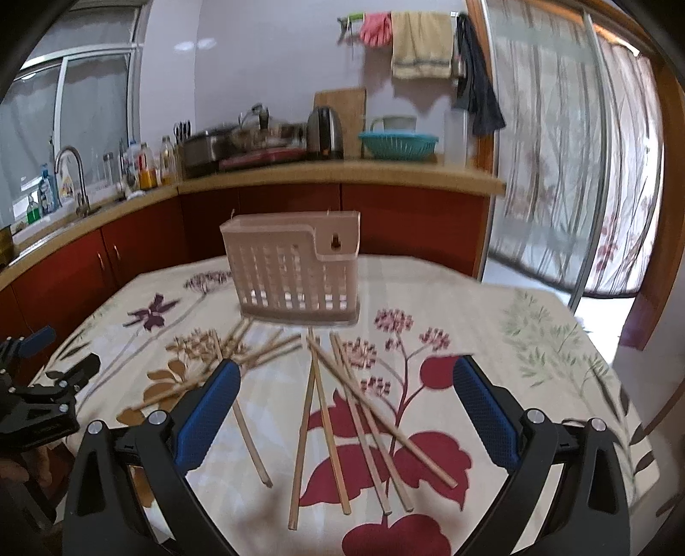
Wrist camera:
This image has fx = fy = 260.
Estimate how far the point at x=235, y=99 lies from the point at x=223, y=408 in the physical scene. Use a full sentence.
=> The straight-line distance between the point at x=223, y=408 and the point at x=235, y=99 is 1668 millimetres.
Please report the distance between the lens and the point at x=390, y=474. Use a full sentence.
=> The point at x=390, y=474 is at a depth of 180 millimetres.
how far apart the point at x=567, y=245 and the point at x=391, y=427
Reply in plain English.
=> Straight-line distance, the point at x=567, y=245 to the point at x=391, y=427: 1467 millimetres.
